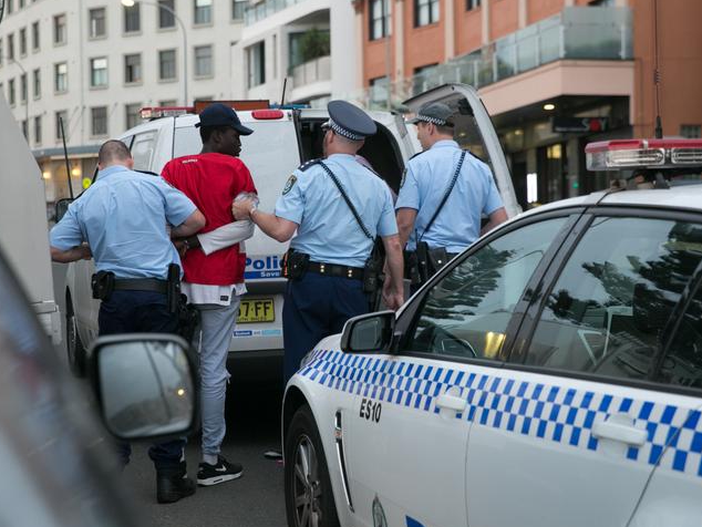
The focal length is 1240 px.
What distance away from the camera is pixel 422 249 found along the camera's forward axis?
24.3 feet

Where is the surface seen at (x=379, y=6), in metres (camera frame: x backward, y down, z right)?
(-45.22, -9.38, 1.03)

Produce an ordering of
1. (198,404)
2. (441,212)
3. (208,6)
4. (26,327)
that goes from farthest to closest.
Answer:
1. (208,6)
2. (441,212)
3. (198,404)
4. (26,327)

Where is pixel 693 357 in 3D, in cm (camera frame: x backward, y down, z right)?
(-293, 22, 81)

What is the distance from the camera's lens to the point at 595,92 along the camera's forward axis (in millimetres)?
27683

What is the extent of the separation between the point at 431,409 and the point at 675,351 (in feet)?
3.32

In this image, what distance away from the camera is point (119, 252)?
6.30 meters

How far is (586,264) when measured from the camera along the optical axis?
11.3ft

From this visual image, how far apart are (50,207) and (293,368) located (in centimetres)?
6938

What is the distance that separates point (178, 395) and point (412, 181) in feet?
17.8

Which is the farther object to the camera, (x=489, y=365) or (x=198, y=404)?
(x=489, y=365)

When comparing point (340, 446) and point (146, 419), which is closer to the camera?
point (146, 419)

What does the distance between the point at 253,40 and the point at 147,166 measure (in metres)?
50.1

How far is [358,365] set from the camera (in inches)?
181

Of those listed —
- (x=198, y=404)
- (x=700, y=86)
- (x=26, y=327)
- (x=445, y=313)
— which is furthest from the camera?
(x=700, y=86)

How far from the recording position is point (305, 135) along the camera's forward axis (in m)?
9.26

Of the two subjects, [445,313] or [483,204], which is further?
[483,204]

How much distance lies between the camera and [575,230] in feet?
11.5

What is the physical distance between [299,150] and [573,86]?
67.6 ft

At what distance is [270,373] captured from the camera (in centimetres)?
761

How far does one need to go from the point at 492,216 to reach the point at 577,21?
67.8 feet

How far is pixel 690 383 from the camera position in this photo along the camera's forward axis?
287 centimetres

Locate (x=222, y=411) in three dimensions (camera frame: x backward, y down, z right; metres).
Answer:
(-6.79, 0.81, -0.71)
